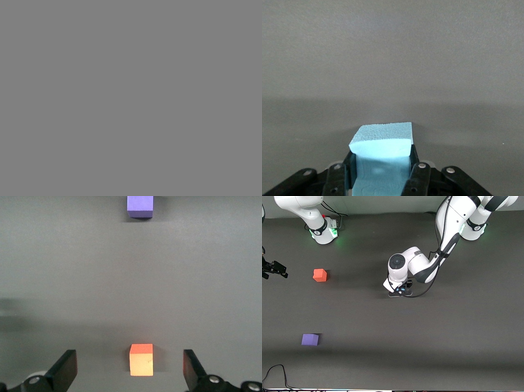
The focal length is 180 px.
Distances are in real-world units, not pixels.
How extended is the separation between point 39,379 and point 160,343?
44.2 cm

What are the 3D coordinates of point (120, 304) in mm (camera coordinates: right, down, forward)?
(-30, 30, 518)

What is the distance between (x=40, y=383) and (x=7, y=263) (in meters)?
0.545

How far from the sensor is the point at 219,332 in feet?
1.641

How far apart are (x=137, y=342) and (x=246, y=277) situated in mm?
350

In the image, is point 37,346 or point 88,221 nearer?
point 88,221

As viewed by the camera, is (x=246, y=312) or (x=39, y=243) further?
(x=39, y=243)

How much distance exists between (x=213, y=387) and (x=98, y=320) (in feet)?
1.498

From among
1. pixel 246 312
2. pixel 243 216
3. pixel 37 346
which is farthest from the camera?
pixel 37 346

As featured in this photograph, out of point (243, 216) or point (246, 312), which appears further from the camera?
point (246, 312)

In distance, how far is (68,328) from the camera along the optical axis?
1.786ft

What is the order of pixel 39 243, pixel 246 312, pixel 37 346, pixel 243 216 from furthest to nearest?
pixel 37 346 > pixel 39 243 > pixel 246 312 > pixel 243 216

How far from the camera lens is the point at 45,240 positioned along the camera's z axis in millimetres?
516

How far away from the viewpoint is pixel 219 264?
47.6 cm

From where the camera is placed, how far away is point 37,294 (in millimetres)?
540

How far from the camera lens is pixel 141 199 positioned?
0.418 meters

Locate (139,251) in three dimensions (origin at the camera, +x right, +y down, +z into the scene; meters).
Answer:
(0.025, -0.117, 0.493)

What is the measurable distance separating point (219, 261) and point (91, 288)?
35.9cm

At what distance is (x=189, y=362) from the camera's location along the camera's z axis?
12.7 centimetres

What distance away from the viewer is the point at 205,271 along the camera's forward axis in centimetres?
48.2

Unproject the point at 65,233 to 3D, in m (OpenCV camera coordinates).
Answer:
(-0.180, -0.169, 0.507)

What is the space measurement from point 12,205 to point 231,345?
729mm

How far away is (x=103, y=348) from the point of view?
54.1cm
